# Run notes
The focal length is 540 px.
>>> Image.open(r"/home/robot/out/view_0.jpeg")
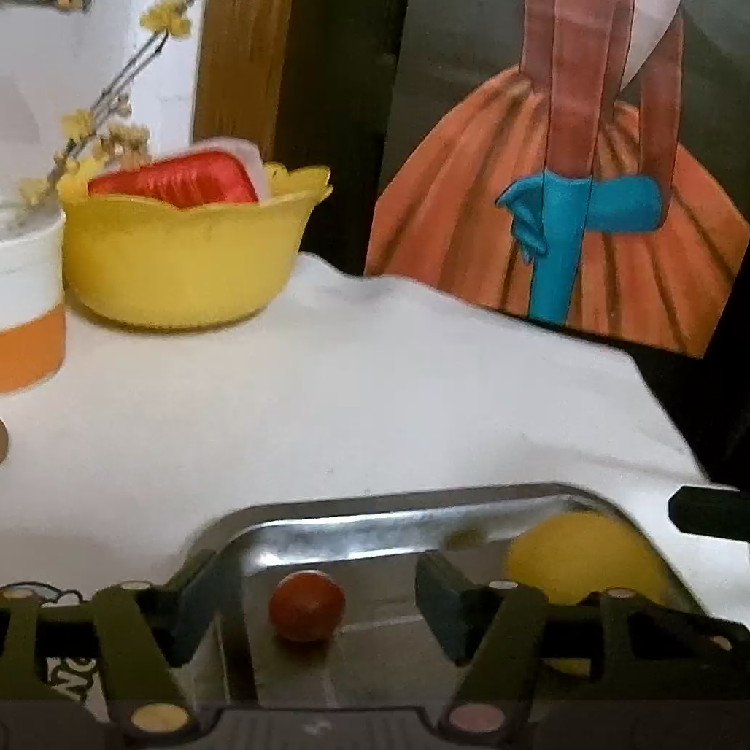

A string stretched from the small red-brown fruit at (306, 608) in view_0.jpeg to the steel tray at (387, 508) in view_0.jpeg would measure 2.6 inches.
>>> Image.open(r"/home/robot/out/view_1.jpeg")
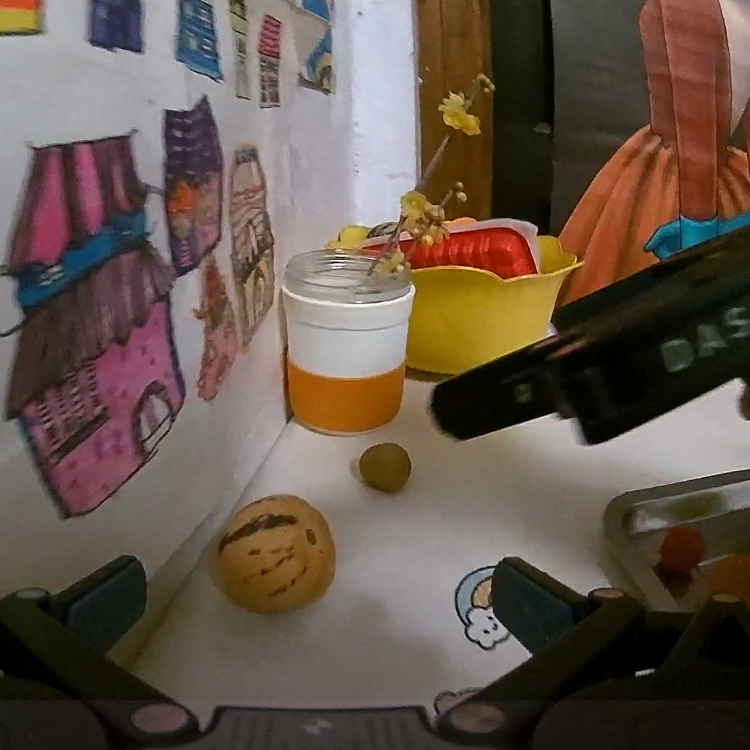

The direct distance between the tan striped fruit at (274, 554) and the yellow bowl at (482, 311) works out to 9.8 inches.
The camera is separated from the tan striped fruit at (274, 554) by 8.0 inches.
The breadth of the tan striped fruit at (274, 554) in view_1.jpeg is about 2.0 inches.
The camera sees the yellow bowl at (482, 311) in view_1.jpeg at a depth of 14.4 inches.
